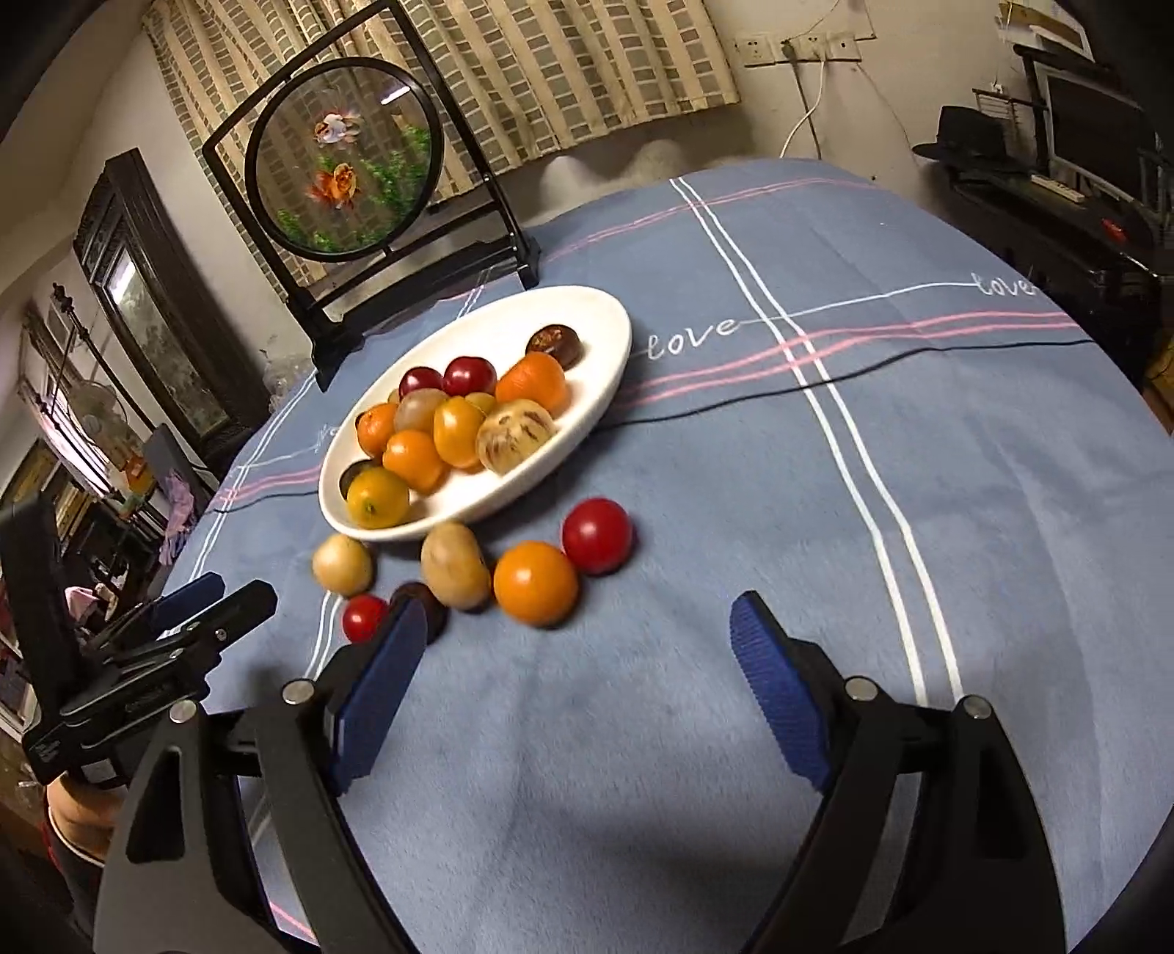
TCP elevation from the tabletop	0.051 meters
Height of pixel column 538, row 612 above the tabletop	0.016 meters
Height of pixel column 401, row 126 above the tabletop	0.248 meters
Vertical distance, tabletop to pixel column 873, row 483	0.000 meters
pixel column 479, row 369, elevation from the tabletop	0.030 meters
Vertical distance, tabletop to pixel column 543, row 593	0.021 meters
